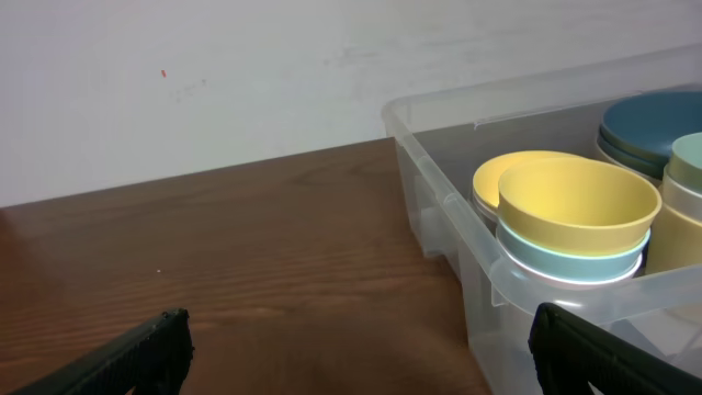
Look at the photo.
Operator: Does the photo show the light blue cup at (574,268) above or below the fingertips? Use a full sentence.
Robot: In the photo, the light blue cup at (574,268) is above the fingertips.
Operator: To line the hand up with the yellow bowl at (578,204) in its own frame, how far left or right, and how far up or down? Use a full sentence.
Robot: Move the gripper 134 mm to the right and 23 mm down.
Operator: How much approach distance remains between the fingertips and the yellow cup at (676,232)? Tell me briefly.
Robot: Looks like 121 mm.
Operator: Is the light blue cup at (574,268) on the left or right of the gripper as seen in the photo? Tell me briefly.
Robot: Right, judging by the image.
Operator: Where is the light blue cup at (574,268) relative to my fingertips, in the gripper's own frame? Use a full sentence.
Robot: Go 113 mm to the right, 39 mm down and 75 mm forward.
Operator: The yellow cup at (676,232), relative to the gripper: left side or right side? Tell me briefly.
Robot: Confirmed: right.
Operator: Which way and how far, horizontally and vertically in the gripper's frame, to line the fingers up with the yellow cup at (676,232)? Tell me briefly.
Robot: You'd move 205 mm to the right and 45 mm down.
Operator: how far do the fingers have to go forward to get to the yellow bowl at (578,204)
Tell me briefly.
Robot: 116 mm forward.
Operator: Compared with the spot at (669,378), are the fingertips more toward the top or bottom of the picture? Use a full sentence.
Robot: The fingertips are nearer the top of the picture than the spot at (669,378).
